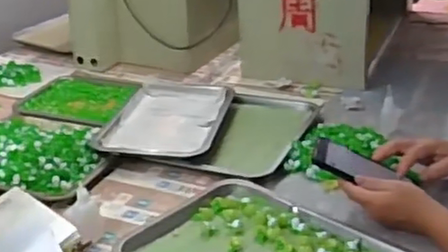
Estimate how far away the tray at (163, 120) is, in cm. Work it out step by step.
Endpoints: (92, 145), (231, 90)
True size ≈ 29.0 cm
Size in the image = √((231 - 92)² + (145 - 90)²) = 149 px
Focal length ≈ 610 px
Depth = focal length × true size / size in the image = 610 × 29.0 / 149 = 118.7 cm
